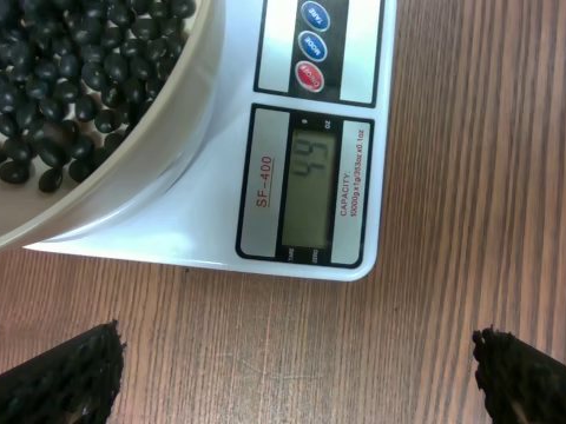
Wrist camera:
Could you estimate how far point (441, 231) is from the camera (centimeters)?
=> 17.9 cm
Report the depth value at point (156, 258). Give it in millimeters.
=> 165 mm
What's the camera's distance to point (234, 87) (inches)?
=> 6.6 in
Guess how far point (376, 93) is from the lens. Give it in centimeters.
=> 17.1 cm
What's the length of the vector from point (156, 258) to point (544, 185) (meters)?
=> 0.183 m
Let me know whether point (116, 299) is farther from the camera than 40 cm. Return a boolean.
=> False
